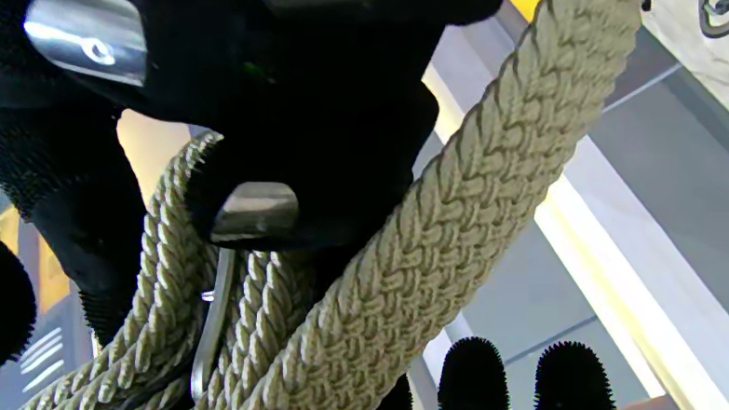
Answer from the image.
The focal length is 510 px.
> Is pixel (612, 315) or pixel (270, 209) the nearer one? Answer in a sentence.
That would be pixel (270, 209).
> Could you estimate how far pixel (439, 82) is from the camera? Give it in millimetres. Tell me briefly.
496 millimeters from the camera.
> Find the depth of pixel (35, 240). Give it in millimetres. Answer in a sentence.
It's 734 millimeters away.
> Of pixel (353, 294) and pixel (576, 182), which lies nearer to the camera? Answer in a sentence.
Pixel (353, 294) is in front.
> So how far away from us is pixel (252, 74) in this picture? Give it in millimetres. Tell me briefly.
66 millimeters or so.
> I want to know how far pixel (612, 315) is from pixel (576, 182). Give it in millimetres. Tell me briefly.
Around 109 millimeters.
